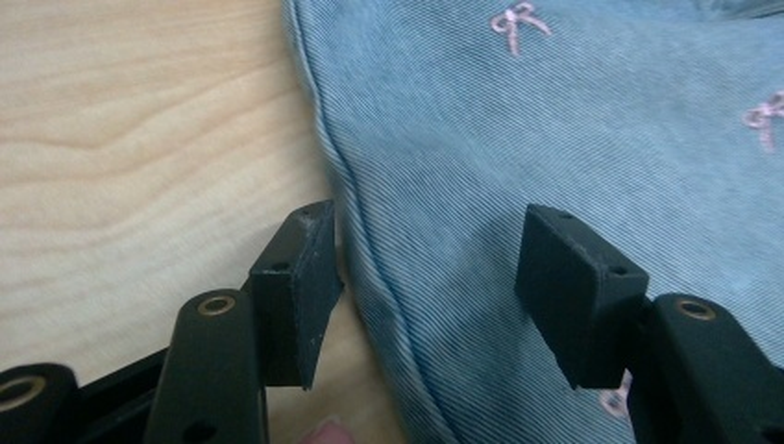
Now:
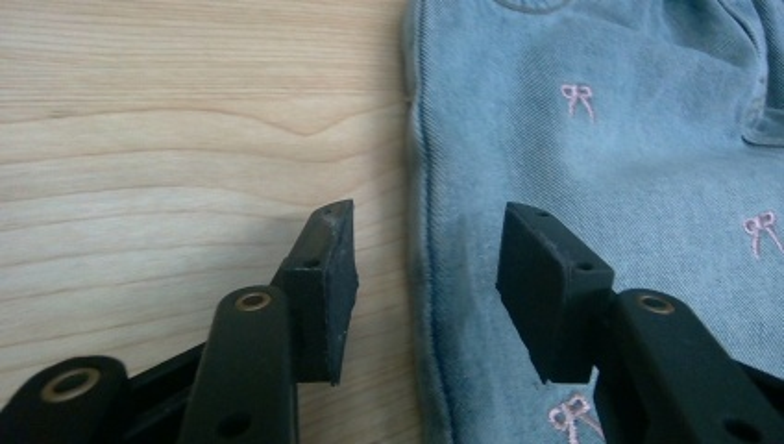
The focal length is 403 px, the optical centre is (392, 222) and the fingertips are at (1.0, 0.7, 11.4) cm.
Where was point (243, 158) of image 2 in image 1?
[32, 186]
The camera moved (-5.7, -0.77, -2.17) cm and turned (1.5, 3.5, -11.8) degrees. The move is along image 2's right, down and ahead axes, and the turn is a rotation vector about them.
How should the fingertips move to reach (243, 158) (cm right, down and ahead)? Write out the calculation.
Match in image 1: (32, 186)
Lens distortion: small
Corrected for the turn = (32, 186) rotated by (-1.5, -3.5, 11.8) degrees = (2, 115)
Shift in x = 2 − 243 = -241 px
Pixels from centre = 2 − 392 = -390 px
Depth = (focal length × move right − pixels from centre × move ahead) ÷ shift = (403 × (-5.7) − (-390) × (-2.17)) ÷ (-241) = (-2297.1 − 846.3) ÷ (-241) = -3143.4 ÷ (-241) = 13.0 cm
Right of the camera = (x − centre x) × depth ÷ focal length = (243 − 392) × 13.0 ÷ 403 = -4.8 cm
Down from the camera = (y − centre y) × depth ÷ focal length = (158 − 222) × 13.0 ÷ 403 = -2.1 cm
From the fingertips = (right, down, depth) − fingertips = (-4.8, -2.1, 13.0) − (1.0, 0.7, 11.4) = (-5.8, -2.8, 1.6) cm
Would the fingertips close on that exact spot? no
